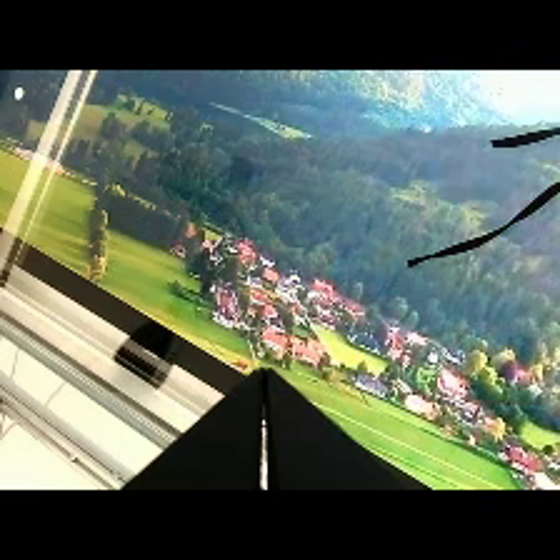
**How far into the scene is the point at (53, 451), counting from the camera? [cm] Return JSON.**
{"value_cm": 67.3}

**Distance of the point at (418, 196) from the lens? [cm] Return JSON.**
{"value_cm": 51.7}

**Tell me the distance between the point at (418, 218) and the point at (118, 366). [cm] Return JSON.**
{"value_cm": 35.8}

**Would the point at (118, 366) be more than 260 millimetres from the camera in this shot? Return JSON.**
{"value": true}

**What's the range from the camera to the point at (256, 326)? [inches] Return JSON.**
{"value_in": 22.5}

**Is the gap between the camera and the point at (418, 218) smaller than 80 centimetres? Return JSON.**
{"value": true}

